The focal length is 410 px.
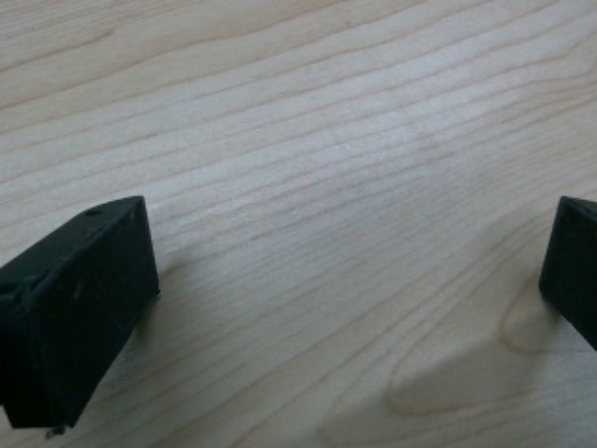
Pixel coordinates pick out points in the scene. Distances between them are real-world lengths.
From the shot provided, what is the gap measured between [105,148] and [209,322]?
0.056 m

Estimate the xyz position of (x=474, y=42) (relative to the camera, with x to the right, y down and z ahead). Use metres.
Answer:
(0.055, -0.056, 0.122)

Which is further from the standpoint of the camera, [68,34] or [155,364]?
[68,34]

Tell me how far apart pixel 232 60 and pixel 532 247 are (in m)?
0.098

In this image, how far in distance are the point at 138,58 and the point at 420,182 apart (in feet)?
0.295

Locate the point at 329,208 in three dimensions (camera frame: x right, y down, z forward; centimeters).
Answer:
(0.8, -0.4, 10.2)

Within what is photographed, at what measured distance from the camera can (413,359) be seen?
88mm

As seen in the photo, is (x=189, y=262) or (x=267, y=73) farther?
(x=267, y=73)

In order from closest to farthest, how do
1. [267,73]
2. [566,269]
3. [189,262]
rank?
[566,269] → [189,262] → [267,73]

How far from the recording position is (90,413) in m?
0.086

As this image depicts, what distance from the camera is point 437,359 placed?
87 mm

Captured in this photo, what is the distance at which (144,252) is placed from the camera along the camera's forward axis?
0.082m

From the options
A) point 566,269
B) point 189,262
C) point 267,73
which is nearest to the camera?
point 566,269

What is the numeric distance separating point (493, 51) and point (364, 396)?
0.107 metres

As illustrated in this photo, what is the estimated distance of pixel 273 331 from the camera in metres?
0.091

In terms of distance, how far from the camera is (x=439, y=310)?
0.298 ft

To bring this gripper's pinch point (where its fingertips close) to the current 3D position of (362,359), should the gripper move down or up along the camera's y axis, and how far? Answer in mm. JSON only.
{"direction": "down", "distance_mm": 23}

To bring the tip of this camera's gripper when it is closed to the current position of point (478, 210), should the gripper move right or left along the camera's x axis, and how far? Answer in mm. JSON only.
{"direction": "right", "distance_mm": 29}

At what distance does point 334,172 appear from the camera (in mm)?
106

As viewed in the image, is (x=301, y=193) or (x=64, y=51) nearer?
(x=301, y=193)

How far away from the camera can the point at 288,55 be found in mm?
121

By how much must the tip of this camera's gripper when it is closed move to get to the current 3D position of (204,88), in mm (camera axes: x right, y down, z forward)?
(-43, -45, 6)

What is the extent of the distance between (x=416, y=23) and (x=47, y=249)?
119 mm

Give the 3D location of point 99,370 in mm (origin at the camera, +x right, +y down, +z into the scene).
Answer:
(-33, 24, 68)

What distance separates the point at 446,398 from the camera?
85mm

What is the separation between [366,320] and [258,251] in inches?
1.19

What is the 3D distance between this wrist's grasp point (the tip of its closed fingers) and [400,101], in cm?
4.3
